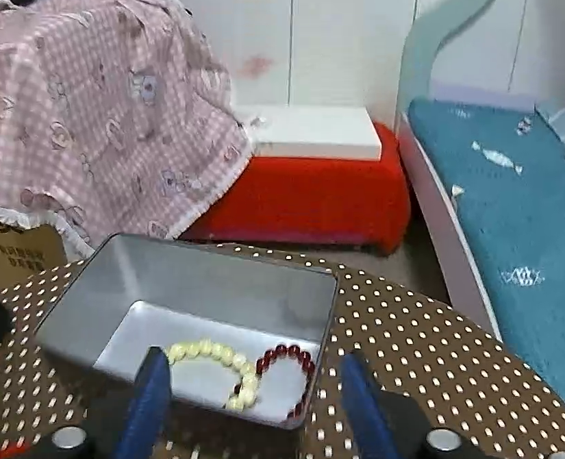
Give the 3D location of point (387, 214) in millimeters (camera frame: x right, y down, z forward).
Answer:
(325, -47, 1277)

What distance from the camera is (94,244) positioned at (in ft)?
2.576

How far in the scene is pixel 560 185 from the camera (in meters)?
0.986

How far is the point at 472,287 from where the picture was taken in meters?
0.775

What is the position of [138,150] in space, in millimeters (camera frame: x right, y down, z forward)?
(-361, -204, 1015)

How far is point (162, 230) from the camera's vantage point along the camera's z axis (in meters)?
1.102

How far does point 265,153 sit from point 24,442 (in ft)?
3.521

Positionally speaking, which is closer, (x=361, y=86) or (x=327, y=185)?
(x=327, y=185)

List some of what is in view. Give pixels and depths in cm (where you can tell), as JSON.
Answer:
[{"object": "tin", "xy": [91, 300], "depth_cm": 23.6}, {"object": "table", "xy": [427, 355], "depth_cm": 26.1}, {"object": "pale bracelet", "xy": [218, 365]}, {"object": "red bracelet", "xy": [290, 375]}]

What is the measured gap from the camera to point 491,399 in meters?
0.232

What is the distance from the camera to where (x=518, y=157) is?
1.093 metres

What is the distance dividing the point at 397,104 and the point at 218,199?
71.8cm

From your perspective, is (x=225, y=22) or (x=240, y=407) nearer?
(x=240, y=407)

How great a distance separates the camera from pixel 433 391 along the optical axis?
0.239 meters

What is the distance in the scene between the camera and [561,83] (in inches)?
50.01

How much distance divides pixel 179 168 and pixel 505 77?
45.67 inches

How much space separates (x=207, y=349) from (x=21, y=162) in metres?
0.598
